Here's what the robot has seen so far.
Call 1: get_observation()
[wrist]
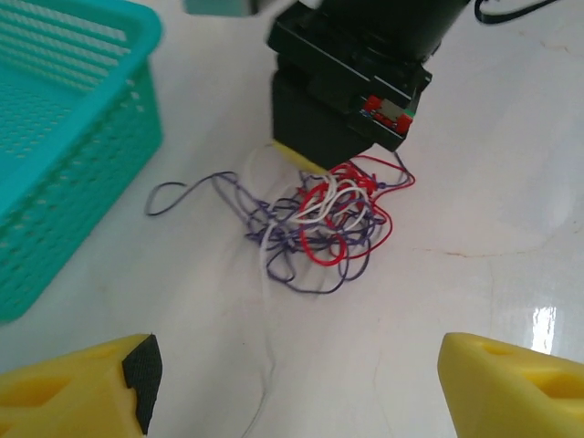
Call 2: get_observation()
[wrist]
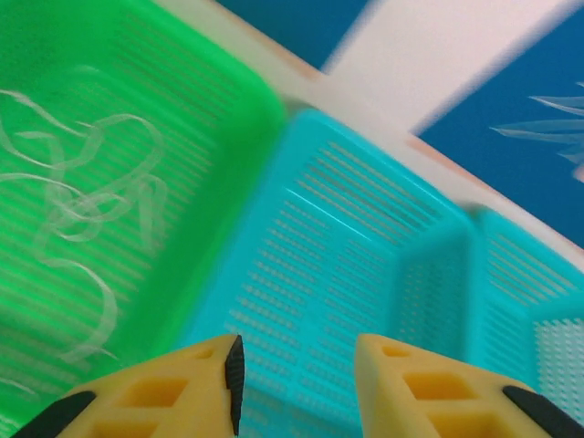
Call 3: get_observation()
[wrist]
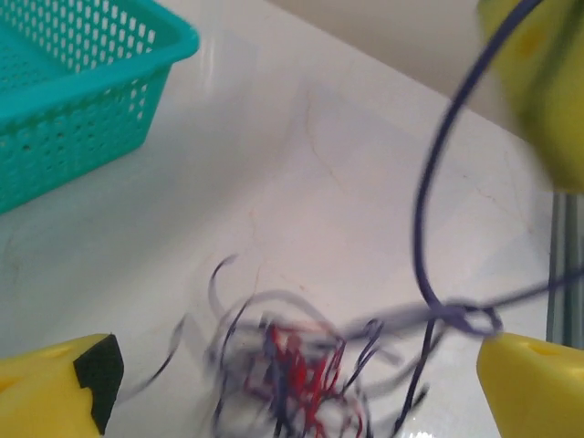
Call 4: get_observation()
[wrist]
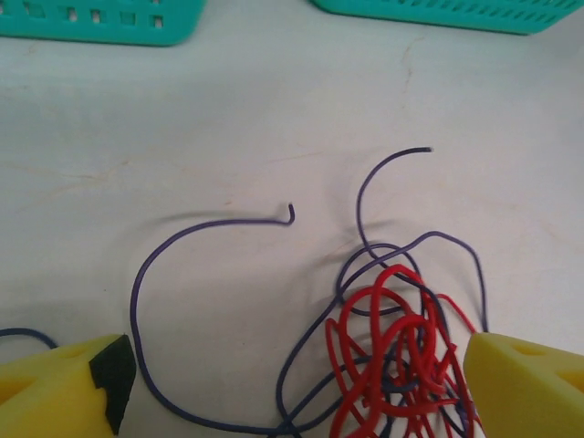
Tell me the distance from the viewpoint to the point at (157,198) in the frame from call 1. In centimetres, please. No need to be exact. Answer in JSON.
{"estimate_cm": 30}

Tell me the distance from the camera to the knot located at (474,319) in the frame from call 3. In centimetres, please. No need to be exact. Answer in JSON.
{"estimate_cm": 30}

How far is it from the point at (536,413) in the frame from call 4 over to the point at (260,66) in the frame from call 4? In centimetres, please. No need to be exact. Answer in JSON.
{"estimate_cm": 17}

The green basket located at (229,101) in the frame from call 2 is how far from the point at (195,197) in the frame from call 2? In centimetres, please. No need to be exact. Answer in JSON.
{"estimate_cm": 11}

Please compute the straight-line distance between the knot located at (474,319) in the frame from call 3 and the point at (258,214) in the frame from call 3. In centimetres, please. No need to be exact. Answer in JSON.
{"estimate_cm": 20}

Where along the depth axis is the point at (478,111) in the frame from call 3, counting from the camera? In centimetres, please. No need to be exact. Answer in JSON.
{"estimate_cm": 61}

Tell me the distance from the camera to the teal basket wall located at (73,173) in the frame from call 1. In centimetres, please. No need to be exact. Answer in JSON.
{"estimate_cm": 23}

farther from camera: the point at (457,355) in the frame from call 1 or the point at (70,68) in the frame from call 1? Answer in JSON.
{"estimate": "point at (70,68) in the frame from call 1"}

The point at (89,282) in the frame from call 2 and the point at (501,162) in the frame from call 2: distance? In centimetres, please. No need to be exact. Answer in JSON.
{"estimate_cm": 44}

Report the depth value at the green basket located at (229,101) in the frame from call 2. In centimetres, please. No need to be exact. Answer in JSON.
{"estimate_cm": 39}

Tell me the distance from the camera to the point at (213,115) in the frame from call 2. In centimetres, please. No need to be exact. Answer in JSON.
{"estimate_cm": 41}

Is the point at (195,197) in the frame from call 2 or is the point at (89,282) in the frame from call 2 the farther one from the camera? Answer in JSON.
{"estimate": "point at (195,197) in the frame from call 2"}

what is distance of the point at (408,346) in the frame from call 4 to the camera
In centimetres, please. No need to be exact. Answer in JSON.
{"estimate_cm": 12}

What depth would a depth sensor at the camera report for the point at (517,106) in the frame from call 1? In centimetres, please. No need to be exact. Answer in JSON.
{"estimate_cm": 31}

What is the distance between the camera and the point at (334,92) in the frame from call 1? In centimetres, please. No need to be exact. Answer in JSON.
{"estimate_cm": 14}

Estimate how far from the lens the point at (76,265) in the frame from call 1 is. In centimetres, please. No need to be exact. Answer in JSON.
{"estimate_cm": 28}

